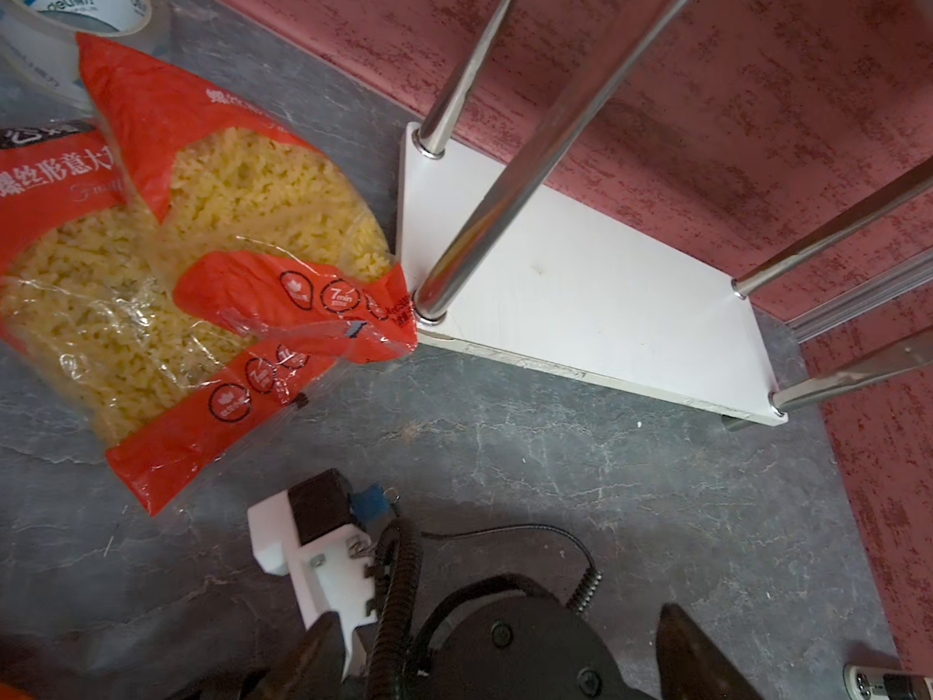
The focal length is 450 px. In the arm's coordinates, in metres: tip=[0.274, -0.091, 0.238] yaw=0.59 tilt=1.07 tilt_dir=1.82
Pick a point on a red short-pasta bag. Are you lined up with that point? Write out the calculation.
Red short-pasta bag: at (267, 250)
Where the gripper would land if it went straight down: (292, 644)
Offset right in the image ≈ -0.066 m
Offset up in the image ≈ 0.163 m
Image right, in the arm's axes = (cos(yaw), sin(yaw)) = (cos(0.59), sin(0.59)) = (0.831, 0.556)
Image up, in the arm's axes = (-sin(yaw), cos(yaw)) = (-0.556, 0.831)
Move = offset right × image right + offset up × image up = -0.066 × (0.831, 0.556) + 0.163 × (-0.556, 0.831) = (-0.145, 0.099) m
Target = tip + move = (0.274, -0.091) + (-0.145, 0.099) = (0.129, 0.008) m
Length of the move = √((-0.145)² + 0.099²) = 0.176 m
Lined up (within 0.02 m)? 0.176 ≥ 0.02, so no
